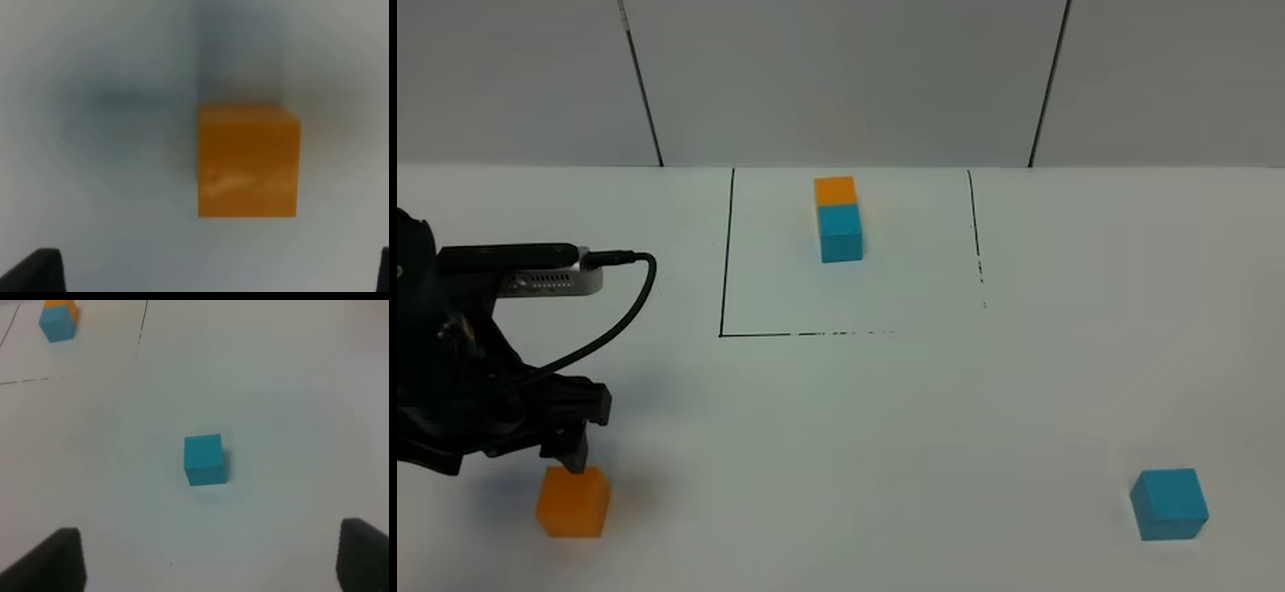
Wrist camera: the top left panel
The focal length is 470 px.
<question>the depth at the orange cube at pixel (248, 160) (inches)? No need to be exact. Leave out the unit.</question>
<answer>7</answer>
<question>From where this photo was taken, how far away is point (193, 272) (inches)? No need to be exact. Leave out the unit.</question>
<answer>9</answer>
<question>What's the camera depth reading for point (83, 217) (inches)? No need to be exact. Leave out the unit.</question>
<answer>9</answer>
